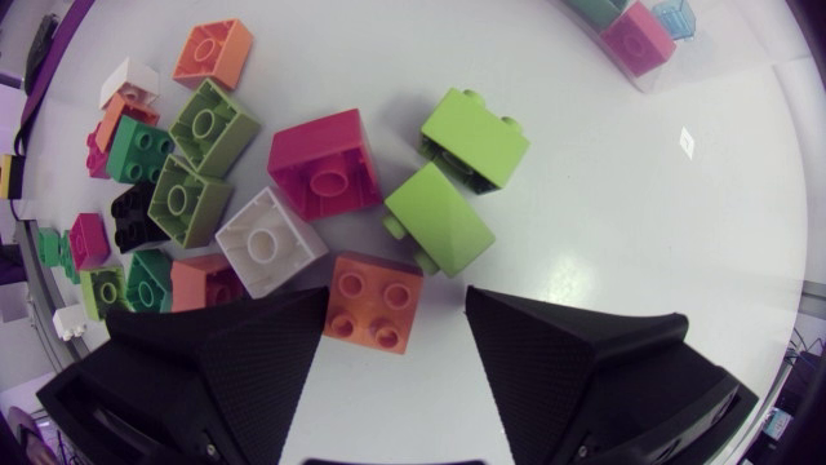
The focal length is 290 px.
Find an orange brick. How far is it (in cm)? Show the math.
Position in the image: (374, 300)
Edge pixels: (329, 291), (415, 313)
Apparent span = sqrt((415 - 329)^2 + (313 - 291)^2) = 89 px
True span ≈ 3.2 cm
Distance from the camera = focal length * true span / apparent span = 290 * 3.2 / 89 = 10.4 cm
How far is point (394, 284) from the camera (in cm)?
9.8
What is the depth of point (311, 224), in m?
0.119
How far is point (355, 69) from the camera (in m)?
0.118
